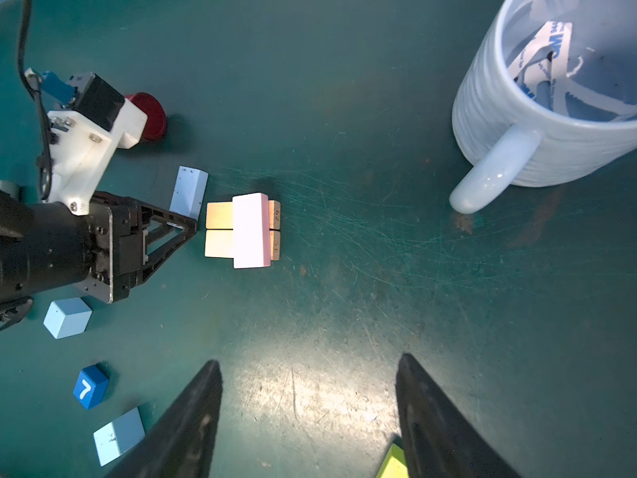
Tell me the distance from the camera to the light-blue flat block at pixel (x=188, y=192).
10.5 inches
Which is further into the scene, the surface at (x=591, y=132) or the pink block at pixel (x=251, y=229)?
the pink block at pixel (x=251, y=229)
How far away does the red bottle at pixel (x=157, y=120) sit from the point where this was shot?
11.2 inches
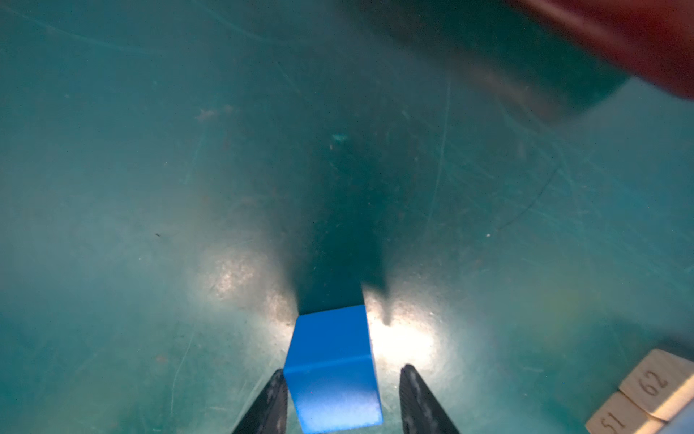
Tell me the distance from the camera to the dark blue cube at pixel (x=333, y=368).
3.2 inches
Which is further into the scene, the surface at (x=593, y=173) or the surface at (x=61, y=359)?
the surface at (x=61, y=359)
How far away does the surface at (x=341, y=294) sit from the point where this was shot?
4.1 inches
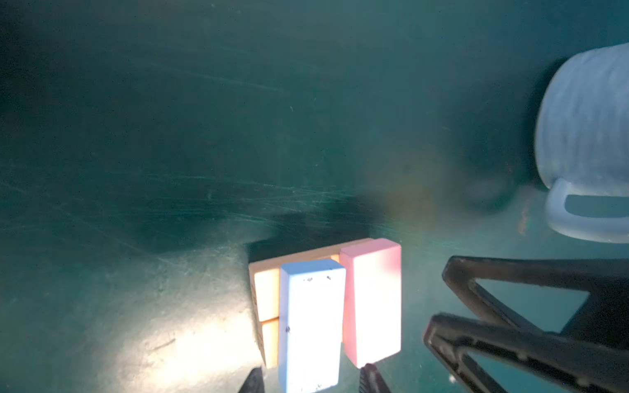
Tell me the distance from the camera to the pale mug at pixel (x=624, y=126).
6.9 inches
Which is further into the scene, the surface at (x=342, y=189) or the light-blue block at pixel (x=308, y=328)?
the surface at (x=342, y=189)
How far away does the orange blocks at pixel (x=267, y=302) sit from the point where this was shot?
5.2 inches
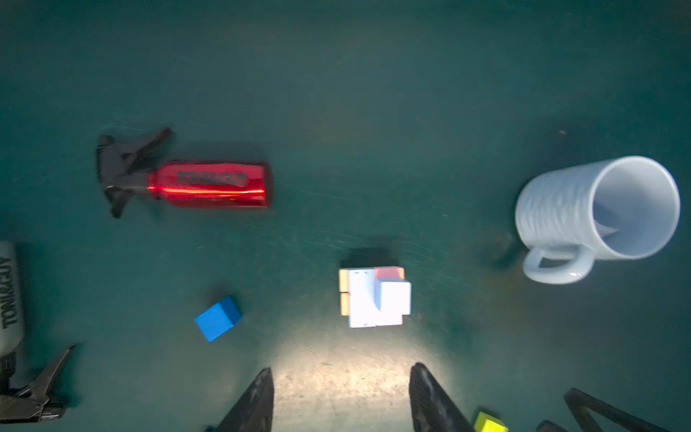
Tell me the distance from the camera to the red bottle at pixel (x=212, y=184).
9.5 inches
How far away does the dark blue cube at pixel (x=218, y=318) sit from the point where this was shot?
10.2 inches
